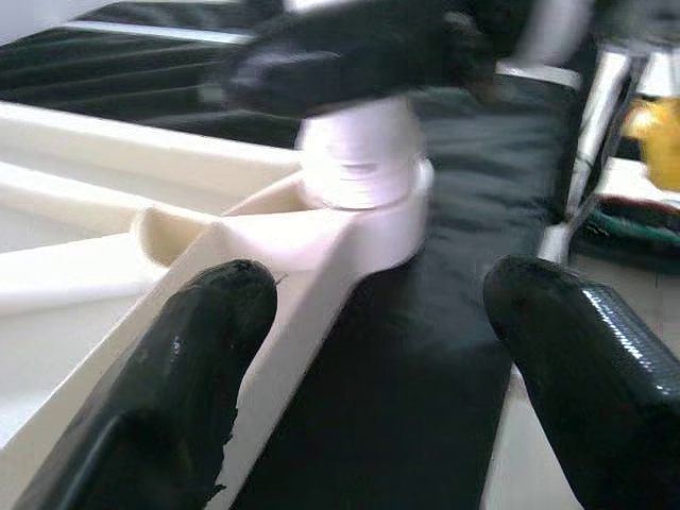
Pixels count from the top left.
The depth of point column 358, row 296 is 190 mm.
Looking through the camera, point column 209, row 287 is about 79 mm away.
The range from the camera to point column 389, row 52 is 105 mm.
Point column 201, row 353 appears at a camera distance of 66 mm.
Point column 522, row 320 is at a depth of 85 mm.
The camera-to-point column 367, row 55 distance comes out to 104 mm.
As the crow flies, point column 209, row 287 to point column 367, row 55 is 66 mm.
